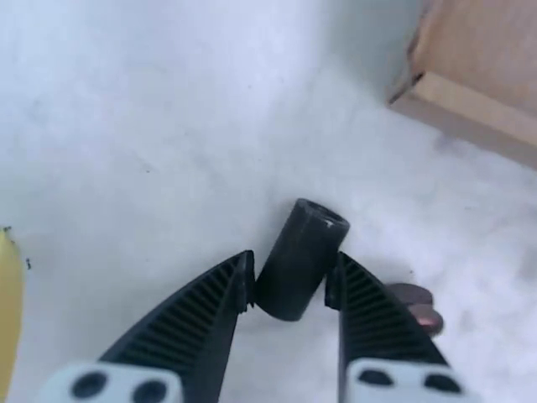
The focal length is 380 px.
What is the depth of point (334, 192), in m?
0.124
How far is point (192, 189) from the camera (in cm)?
13.1
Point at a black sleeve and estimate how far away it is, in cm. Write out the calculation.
Position in the image: (302, 243)
Edges: (273, 316), (328, 209)
Apparent span = sqrt((328 - 273)^2 + (316 - 209)^2) = 120 px
Real span ≈ 4.0 cm
Distance = focal length * real span / apparent span = 380 * 4.0 / 120 = 12.7 cm
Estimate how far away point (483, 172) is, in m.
0.116
